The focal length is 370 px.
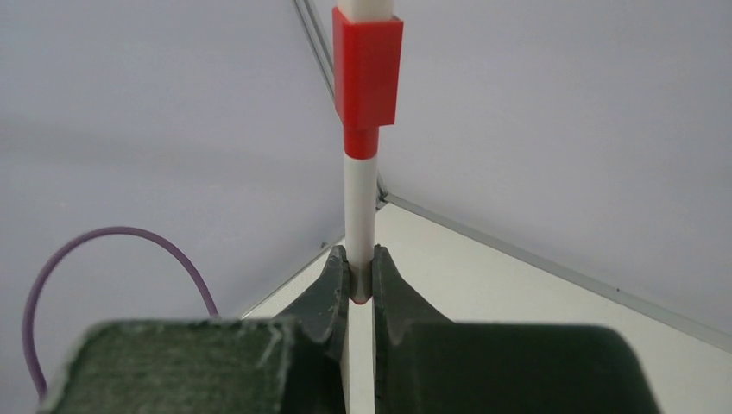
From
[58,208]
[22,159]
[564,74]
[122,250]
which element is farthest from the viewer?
[122,250]

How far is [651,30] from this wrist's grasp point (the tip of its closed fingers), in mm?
365

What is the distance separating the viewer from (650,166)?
1.334ft

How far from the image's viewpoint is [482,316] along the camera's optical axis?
580 mm

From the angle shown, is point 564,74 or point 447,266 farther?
point 447,266

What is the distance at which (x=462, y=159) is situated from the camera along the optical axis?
63.5 cm

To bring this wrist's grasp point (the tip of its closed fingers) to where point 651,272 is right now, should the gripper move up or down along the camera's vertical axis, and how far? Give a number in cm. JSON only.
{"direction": "down", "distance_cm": 6.4}

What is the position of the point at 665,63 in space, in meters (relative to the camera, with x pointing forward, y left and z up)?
(0.341, -0.277, 0.136)

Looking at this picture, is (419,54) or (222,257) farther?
(222,257)

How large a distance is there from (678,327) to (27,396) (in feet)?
3.304

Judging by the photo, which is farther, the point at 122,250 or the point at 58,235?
the point at 122,250

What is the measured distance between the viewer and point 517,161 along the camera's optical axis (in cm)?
54.6

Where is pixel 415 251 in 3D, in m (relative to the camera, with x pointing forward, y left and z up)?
(0.742, -0.098, -0.081)

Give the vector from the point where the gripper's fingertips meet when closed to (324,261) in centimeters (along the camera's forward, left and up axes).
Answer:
(65.3, 8.8, -9.2)

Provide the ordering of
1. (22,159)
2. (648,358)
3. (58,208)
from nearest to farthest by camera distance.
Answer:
(648,358) → (22,159) → (58,208)

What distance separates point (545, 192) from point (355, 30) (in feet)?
1.760

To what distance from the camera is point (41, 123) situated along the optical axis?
0.533 metres

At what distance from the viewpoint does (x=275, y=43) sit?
2.305ft

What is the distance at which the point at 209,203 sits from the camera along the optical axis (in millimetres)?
719

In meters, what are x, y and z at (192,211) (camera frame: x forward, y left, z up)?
(0.703, 0.329, -0.002)

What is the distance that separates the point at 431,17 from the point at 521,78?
0.154 m

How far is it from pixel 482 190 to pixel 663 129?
29.2 centimetres

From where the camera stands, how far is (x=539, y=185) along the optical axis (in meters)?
0.541

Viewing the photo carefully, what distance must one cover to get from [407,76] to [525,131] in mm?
218

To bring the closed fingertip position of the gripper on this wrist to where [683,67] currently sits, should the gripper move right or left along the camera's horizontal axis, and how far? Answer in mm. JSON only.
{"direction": "right", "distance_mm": 287}

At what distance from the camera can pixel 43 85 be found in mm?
523

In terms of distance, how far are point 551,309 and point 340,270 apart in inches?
21.25
